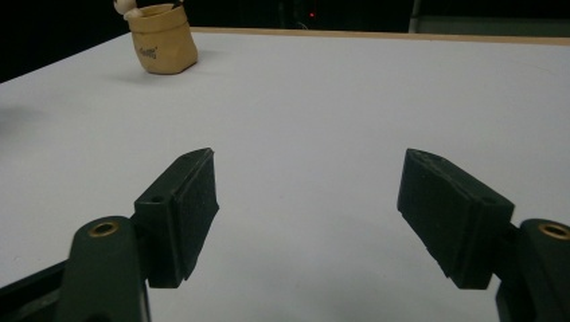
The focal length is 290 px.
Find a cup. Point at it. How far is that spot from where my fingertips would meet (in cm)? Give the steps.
Where the fingertips would meet: at (307, 183), depth ≈ 11.2 cm
Cup: at (163, 39), depth ≈ 37.6 cm
Ahead = object depth - fingertip depth = 37.6 - 11.2 = 26.4 cm
Right of the fingertips ≈ -16.5 cm
Down from the fingertips ≈ -16.7 cm
Total distance = √(ahead² + right² + down²) = √(26.4² + (-16.5)² + (-16.7)²) = 35.3 cm
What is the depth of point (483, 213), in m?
0.072
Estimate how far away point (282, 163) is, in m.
0.228
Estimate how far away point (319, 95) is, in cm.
30.6
